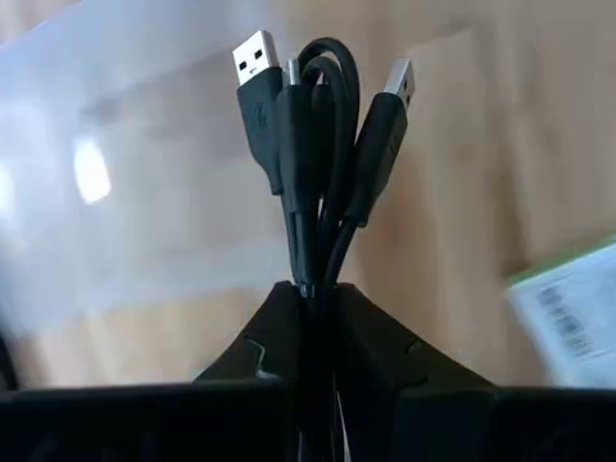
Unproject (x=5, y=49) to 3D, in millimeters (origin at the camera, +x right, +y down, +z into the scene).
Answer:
(-222, -134, 293)

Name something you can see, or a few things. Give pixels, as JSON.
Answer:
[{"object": "bundled black cable", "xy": [312, 141]}]

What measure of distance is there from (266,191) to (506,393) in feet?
0.730

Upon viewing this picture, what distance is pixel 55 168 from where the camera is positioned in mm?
298

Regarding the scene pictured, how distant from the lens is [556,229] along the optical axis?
0.208 metres

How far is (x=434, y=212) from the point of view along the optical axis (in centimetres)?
22.4

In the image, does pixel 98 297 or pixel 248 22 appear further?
pixel 98 297

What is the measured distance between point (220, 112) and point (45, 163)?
15.3 cm

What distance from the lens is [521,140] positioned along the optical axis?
205mm

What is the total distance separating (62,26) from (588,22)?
307 mm

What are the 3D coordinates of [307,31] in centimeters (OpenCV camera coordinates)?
(-0.1, -10.8, 22.5)

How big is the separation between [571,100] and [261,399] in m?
0.216

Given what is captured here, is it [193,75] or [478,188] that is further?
[193,75]

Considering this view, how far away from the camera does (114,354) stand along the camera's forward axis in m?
0.318

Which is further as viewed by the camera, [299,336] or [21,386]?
[21,386]

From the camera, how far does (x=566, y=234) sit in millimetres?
207

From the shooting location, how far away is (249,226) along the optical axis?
259mm

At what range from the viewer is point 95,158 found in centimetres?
28.6
